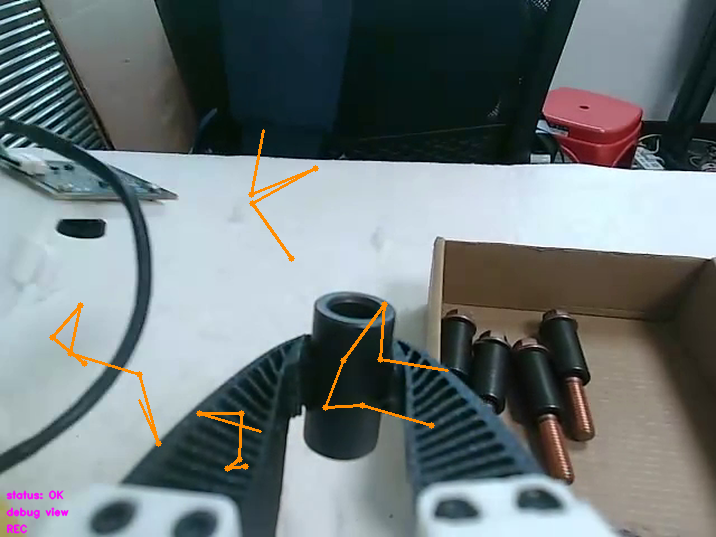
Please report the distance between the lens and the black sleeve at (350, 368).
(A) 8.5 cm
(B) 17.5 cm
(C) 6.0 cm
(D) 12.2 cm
D
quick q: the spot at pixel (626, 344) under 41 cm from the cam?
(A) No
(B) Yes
B
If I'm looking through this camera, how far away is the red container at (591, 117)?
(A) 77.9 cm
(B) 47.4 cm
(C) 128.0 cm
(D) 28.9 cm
C
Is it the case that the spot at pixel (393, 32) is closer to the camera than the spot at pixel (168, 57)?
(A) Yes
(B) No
A
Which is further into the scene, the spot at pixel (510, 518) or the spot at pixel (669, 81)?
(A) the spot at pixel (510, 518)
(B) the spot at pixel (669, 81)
B
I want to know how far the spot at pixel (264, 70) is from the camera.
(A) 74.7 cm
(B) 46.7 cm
B
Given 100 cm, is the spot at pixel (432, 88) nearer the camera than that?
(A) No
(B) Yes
B
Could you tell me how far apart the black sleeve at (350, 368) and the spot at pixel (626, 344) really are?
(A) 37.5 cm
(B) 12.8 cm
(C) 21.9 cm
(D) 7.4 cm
C
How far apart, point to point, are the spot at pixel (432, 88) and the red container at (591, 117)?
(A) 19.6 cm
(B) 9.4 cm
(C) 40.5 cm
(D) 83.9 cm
D
